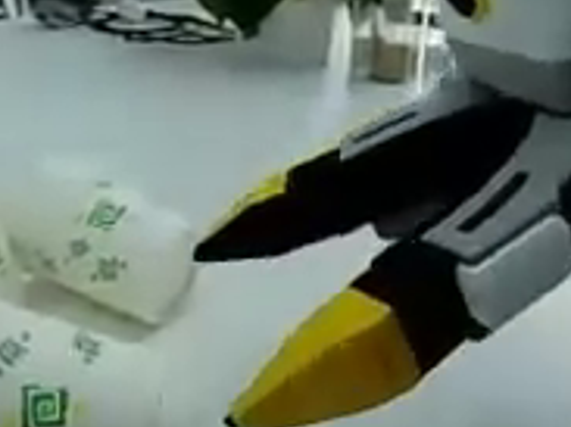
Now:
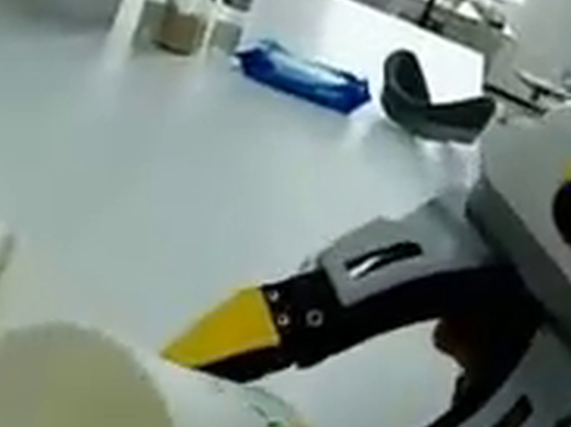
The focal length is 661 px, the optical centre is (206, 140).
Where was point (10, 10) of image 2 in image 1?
[221, 66]
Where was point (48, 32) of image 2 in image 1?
[261, 81]
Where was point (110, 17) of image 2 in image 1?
[322, 59]
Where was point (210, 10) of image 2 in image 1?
[418, 37]
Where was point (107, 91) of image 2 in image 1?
[327, 125]
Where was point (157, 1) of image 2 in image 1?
[364, 36]
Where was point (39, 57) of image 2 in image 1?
[248, 101]
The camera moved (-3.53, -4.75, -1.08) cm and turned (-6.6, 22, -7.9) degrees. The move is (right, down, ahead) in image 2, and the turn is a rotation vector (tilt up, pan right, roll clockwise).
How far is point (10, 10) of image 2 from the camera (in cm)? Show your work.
Same point in image 1: (221, 66)
Lens distortion: too large to triangulate
Depth ~ 82.2 cm
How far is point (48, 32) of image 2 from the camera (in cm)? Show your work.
Same point in image 1: (261, 81)
Lens distortion: small
With the camera's turn undone = (261, 81) rotated by (6.6, -22, 7.9) degrees = (14, -11)
Shift in y = -11 - 32 = -43 px
Pixels from centre = -11 - 140 = -151 px
Depth = (focal length * move down - pixels from centre * move ahead) / shift = (661 * (-4.75) - (-151) * (-1.08)) / (-43) = (-3139.75 - 163.08) / (-43) = -3302.83 / (-43) = 76.8 cm
